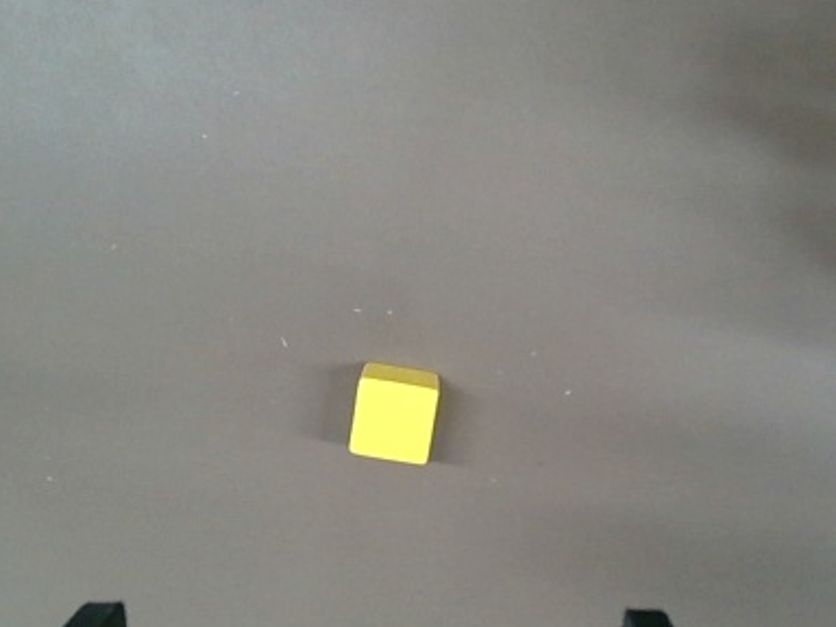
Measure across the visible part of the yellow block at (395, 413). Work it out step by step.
Physical size: about 4.9 cm
Opposite edges: (356, 407), (434, 419)
Size in pixels = sqrt((434 - 356)^2 + (419 - 407)^2) = 79 px
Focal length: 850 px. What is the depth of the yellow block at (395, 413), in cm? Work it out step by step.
Depth = focal length * physical size / size in pixels = 850 * 4.9 / 79 = 52.7 cm
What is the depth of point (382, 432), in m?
0.53
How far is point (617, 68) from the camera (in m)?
0.54
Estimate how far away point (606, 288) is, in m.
0.56
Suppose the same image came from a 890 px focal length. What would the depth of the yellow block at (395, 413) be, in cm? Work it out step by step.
Depth = focal length * physical size / size in pixels = 890 * 4.9 / 79 = 55.2 cm
